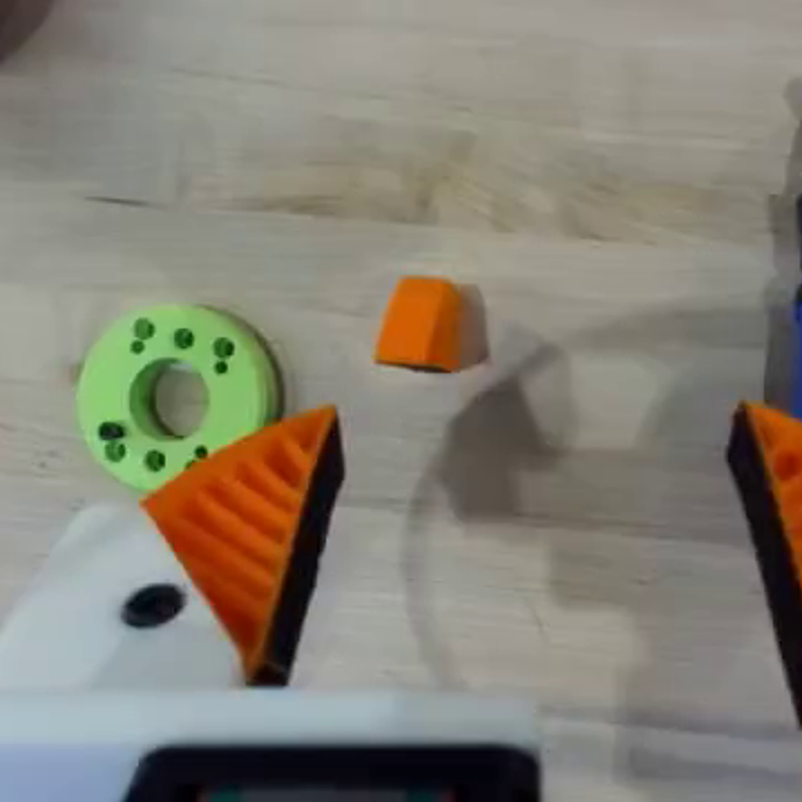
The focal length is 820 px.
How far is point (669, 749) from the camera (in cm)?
38.2
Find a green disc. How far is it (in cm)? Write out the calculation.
Location: (164, 336)
Endpoints: (84, 435), (254, 337)
Size in the image = √((254 − 84)² + (435 − 337)²) = 196 px
Real size ≈ 9.0 cm
Distance from the camera = focal length × real size / size in the image = 820 × 9.0 / 196 = 37.7 cm
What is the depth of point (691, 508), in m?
0.383
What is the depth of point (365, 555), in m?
0.389
